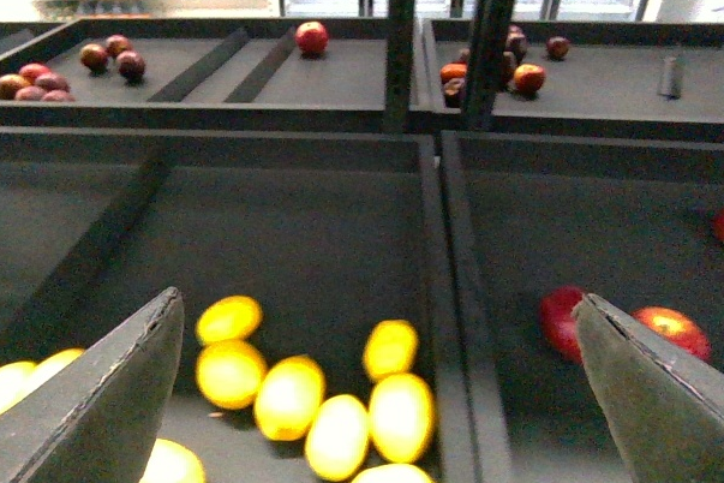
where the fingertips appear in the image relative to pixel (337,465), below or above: above
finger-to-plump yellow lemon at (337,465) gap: 40.1 cm
